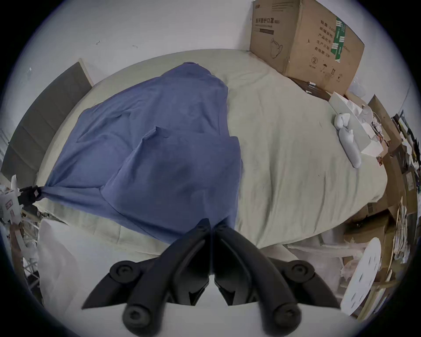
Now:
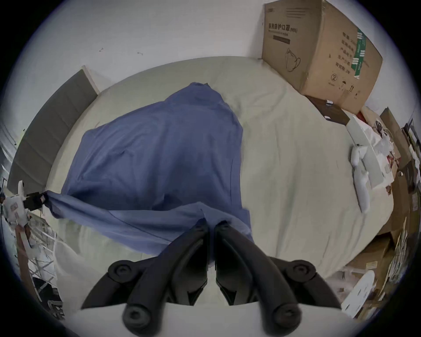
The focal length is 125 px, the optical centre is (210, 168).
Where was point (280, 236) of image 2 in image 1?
[272, 169]
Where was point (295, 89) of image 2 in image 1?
[279, 72]
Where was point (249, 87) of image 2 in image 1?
[235, 68]
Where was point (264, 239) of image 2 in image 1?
[257, 170]
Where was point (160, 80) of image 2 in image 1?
[155, 66]
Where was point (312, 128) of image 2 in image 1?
[293, 96]
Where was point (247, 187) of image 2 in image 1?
[234, 127]
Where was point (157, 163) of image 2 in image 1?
[151, 116]
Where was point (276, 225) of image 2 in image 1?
[266, 159]
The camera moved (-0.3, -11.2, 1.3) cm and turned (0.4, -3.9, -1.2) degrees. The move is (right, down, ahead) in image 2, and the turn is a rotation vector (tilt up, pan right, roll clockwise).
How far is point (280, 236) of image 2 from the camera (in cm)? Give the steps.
Match in image 1: (272, 169)
Lens distortion: too large to triangulate
Estimated depth ≈ 17.2 cm
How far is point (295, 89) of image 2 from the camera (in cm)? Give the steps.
Match in image 1: (279, 72)
Lens distortion: too large to triangulate
Estimated depth ≈ 40.1 cm
